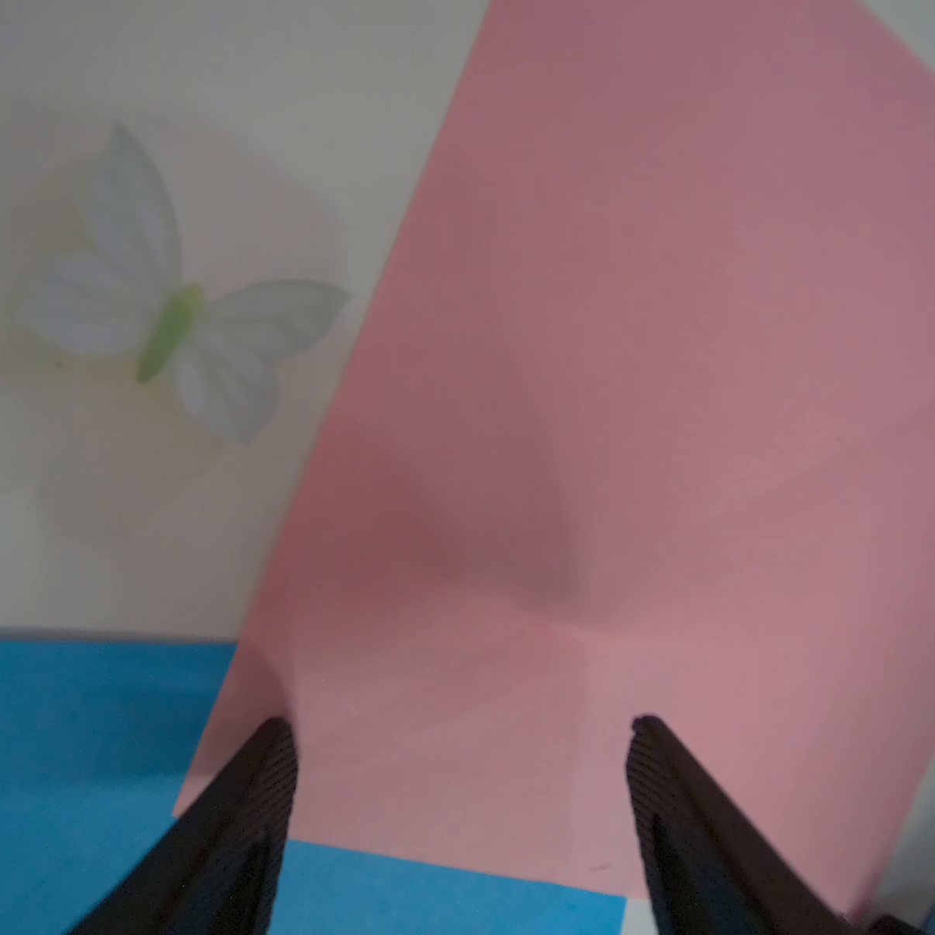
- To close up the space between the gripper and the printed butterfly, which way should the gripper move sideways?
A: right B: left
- B
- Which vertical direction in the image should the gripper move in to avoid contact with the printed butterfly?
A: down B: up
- A
